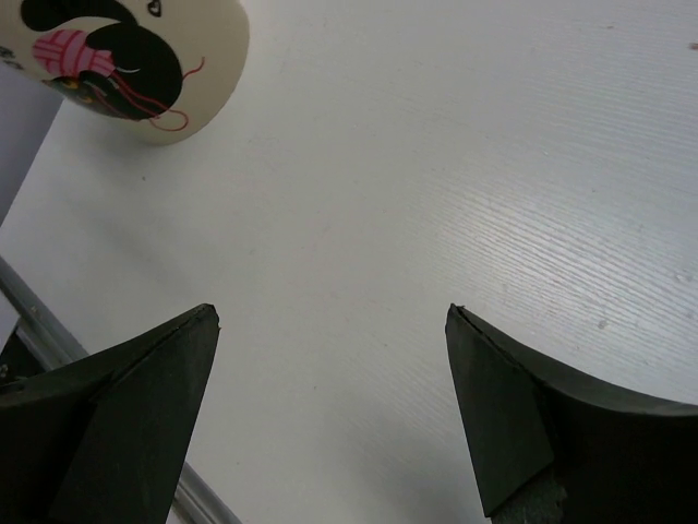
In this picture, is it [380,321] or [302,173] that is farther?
[302,173]

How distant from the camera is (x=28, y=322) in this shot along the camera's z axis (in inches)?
21.90

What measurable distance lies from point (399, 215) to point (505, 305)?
11.0 centimetres

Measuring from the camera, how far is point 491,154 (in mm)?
328

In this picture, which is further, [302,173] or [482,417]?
[302,173]

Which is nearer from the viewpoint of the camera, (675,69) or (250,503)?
(675,69)

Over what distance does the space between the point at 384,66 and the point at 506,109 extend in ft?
0.40

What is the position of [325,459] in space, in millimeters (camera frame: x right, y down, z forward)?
(-19, 152, 340)

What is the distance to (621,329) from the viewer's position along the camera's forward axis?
27.0 centimetres

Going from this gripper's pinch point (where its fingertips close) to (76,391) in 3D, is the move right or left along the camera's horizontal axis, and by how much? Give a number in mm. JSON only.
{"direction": "left", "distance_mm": 41}

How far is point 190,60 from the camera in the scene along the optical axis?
41.7 cm

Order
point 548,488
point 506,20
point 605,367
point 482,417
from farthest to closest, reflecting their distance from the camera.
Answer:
point 506,20, point 605,367, point 482,417, point 548,488

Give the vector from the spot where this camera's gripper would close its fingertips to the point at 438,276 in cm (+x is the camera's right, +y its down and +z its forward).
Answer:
(7.5, -1.0, 17.8)

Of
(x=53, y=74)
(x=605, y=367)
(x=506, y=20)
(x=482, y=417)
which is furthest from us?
(x=53, y=74)

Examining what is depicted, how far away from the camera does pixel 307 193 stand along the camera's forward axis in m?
0.40

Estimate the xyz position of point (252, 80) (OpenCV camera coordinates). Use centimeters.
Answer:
(-10.4, -20.2, 45.7)

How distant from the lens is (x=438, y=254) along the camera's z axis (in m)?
0.33

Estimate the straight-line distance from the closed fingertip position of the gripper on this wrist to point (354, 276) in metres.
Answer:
0.21

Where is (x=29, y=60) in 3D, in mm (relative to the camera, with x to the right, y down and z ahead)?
(-272, -177, 359)

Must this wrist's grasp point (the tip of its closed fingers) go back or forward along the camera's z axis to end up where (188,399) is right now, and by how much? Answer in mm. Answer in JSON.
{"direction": "back", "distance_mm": 27}

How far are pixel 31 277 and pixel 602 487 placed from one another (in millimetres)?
697

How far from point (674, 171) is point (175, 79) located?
16.84 inches

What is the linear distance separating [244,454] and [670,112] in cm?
41.5

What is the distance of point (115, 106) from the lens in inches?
16.59

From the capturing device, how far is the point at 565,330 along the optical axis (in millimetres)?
283

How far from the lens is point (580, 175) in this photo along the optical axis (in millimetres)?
297

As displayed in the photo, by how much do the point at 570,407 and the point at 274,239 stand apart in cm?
35.4
